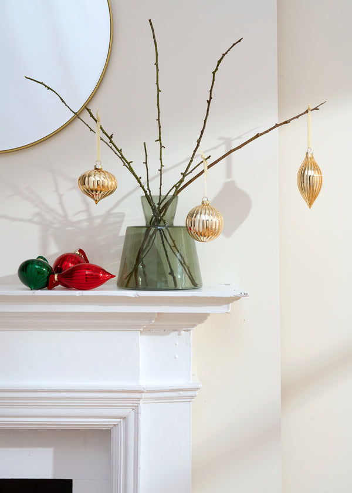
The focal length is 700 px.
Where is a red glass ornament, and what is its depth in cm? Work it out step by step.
Pixel: (81, 277)
Endpoints: (49, 280), (112, 274)
Apparent size = √((112 - 49)² + (280 - 274)²) = 63 px
True size ≈ 13.1 cm
Distance = focal length · true size / apparent size = 700 · 13.1 / 63 = 145.6 cm
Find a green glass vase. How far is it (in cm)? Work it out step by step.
Pixel: (158, 250)
Endpoints: (157, 195), (161, 289)
Apparent size = √((161 - 157)² + (289 - 195)²) = 94 px
True size ≈ 19.7 cm
Distance = focal length · true size / apparent size = 700 · 19.7 / 94 = 146.7 cm
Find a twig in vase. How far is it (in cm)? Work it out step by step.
Pixel: (246, 143)
Endpoints: (175, 192), (325, 101)
Apparent size = √((325 - 175)² + (192 - 101)²) = 175 px
True size ≈ 38.2 cm
Distance = focal length · true size / apparent size = 700 · 38.2 / 175 = 152.8 cm
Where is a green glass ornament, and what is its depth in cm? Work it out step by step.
Pixel: (35, 273)
Endpoints: (18, 276), (52, 269)
Apparent size = √((52 - 18)² + (276 - 269)²) = 35 px
True size ≈ 7.2 cm
Distance = focal length · true size / apparent size = 700 · 7.2 / 35 = 144.0 cm
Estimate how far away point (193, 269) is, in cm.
148.4
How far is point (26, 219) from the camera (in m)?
1.638
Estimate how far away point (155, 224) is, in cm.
149.4
